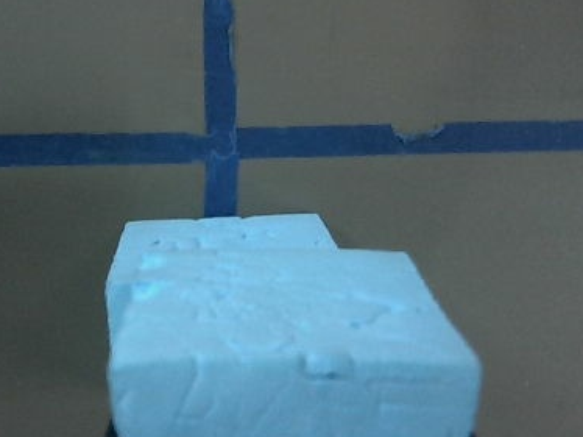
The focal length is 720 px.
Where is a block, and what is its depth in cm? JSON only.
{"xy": [295, 389], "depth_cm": 11.6}
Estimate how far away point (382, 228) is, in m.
0.233
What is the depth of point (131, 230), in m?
0.222
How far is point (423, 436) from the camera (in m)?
0.117
